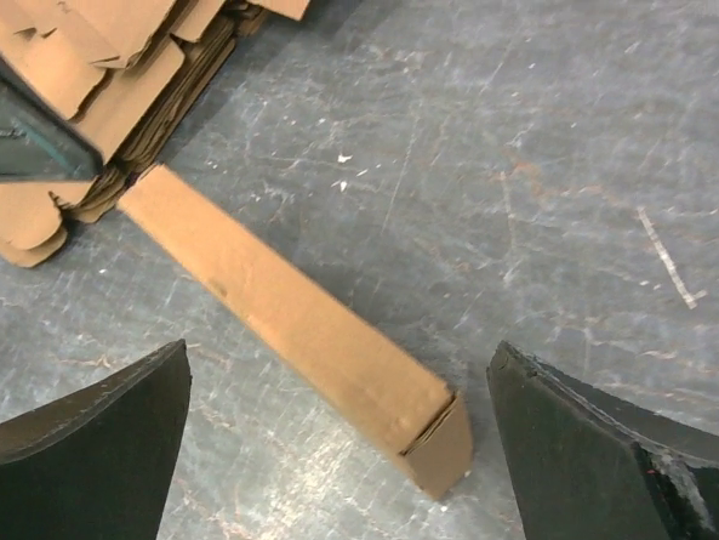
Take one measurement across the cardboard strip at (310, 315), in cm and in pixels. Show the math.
Physical size ≈ 3.2 cm
Edge pixels: (277, 353), (330, 295)
Size in the image = sqrt((330 - 277)^2 + (353 - 295)^2) = 79 px
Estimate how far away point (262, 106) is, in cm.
45.9
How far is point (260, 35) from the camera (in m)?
0.495
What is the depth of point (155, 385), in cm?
12.0
